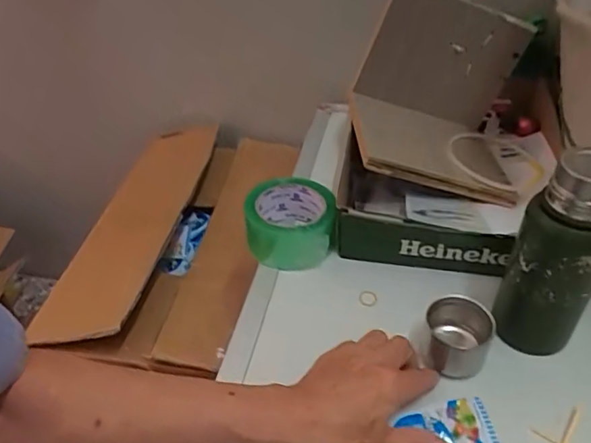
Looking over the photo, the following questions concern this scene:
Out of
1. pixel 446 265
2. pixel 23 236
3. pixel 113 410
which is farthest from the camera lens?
pixel 23 236

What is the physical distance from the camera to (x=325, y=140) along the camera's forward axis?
2.954ft

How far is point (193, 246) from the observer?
0.884m

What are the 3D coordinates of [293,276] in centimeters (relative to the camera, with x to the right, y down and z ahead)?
(-0.3, 7.0, 66.9)

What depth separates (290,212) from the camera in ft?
2.144

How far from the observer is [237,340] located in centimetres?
75.1

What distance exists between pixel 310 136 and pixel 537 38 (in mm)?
386

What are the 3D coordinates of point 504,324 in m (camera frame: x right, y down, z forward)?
(0.202, 0.099, 0.509)

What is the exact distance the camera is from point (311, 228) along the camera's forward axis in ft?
1.878

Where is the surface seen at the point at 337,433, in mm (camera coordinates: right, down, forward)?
(31, 156, 389)

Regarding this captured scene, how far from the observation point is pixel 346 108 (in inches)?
31.83

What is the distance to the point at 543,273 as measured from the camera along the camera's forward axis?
17.84 inches

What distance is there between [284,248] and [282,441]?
0.231 meters

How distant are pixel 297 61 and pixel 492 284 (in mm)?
344

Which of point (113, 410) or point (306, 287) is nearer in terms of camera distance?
point (113, 410)

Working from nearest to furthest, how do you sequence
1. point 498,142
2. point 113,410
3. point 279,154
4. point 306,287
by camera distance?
point 113,410
point 306,287
point 498,142
point 279,154

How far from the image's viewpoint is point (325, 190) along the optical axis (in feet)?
2.041

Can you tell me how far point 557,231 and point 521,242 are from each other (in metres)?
0.062

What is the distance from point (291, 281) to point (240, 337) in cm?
13.5

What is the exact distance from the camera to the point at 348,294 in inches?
25.59

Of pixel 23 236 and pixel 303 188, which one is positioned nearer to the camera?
pixel 303 188

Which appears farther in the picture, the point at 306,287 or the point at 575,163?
the point at 306,287

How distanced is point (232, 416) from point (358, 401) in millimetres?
98
